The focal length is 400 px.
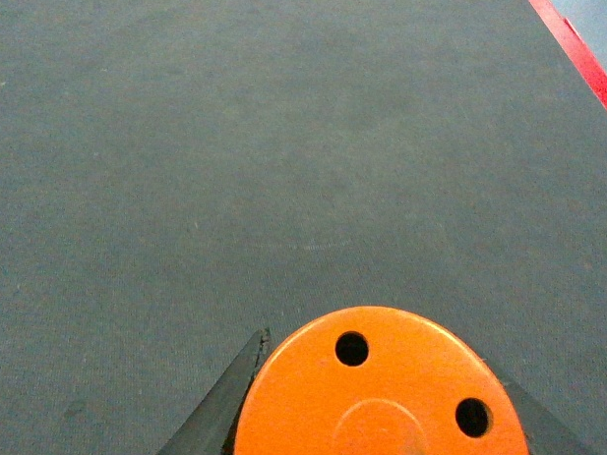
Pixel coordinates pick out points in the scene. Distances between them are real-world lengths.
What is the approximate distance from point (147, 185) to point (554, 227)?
0.31m

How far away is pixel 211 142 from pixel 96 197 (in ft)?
0.34

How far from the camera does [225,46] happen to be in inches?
18.00

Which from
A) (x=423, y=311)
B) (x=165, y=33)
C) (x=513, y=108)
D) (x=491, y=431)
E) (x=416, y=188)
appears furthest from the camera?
(x=165, y=33)

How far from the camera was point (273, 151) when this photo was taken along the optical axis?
337 millimetres

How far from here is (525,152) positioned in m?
0.33

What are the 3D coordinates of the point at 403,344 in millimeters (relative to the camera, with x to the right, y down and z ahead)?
(17, 20, 66)

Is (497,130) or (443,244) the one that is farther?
(497,130)

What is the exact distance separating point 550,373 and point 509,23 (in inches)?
17.28

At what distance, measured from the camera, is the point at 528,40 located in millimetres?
450

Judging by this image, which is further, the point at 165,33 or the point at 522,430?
the point at 165,33

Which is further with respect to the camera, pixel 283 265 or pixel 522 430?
pixel 283 265

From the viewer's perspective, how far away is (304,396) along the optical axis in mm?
64

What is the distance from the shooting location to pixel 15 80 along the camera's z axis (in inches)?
16.73

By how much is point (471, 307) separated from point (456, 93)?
0.24 meters

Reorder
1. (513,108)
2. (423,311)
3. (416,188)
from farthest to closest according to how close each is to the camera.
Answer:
(513,108) → (416,188) → (423,311)

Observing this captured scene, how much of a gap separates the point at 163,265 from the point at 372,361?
228 millimetres

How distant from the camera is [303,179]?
1.031 feet

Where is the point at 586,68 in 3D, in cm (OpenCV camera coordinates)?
(29.4, -16.6, 40.7)

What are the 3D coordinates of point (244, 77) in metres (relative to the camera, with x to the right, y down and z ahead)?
(-0.061, -0.157, 0.414)

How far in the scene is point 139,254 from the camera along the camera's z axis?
274 mm

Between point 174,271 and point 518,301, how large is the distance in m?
0.22

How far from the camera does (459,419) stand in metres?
0.06
